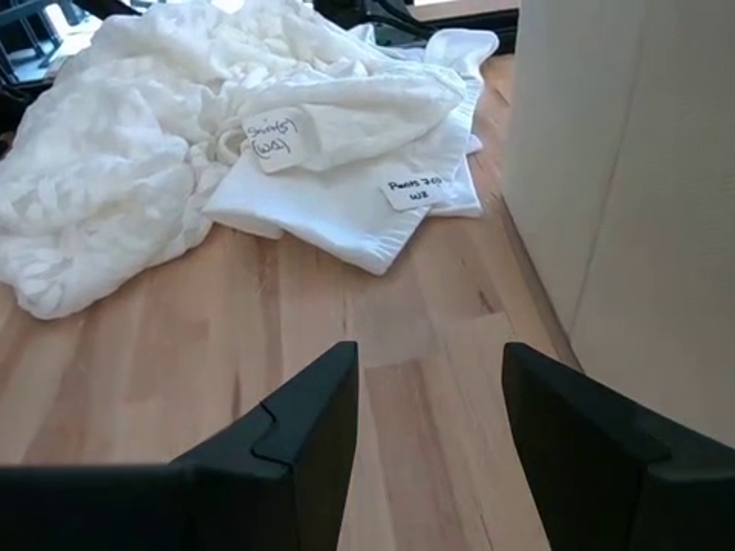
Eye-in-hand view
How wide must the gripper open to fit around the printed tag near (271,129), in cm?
About 3.6 cm

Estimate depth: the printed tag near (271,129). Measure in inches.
About 13.8 in

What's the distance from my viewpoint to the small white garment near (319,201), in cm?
About 33.5 cm

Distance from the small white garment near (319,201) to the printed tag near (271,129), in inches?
About 2.6 in

